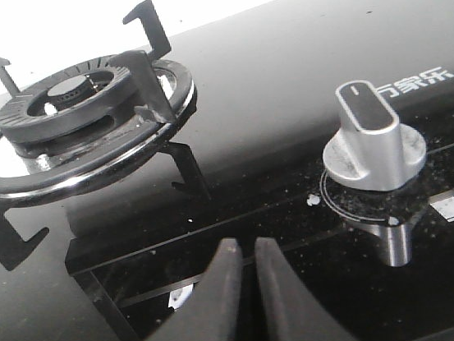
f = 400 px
| the silver knob located at x=374, y=153 distance to camera | 156mm. |
| offset from gripper axis to the silver knob located at x=374, y=153 | 50mm right; 17mm up. |
